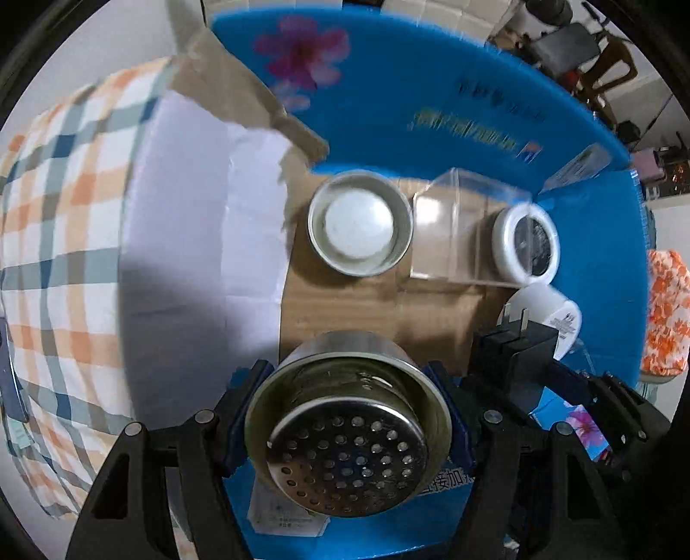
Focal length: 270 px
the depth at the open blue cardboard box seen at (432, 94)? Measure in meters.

about 0.110 m

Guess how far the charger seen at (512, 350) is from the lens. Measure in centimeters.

about 10.2 cm

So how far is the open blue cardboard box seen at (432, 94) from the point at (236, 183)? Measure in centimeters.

about 11.8 cm

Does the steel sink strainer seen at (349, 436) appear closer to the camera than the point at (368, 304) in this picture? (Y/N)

Y

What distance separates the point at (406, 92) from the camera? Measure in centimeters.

about 11.0 cm

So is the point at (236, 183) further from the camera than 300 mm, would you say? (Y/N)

N

